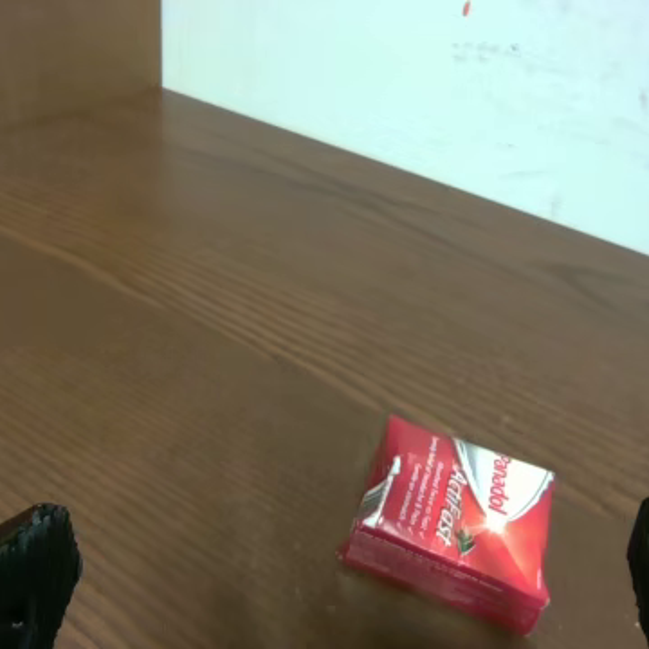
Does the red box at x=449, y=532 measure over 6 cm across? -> Yes
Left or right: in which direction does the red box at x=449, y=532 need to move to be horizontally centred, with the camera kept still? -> left
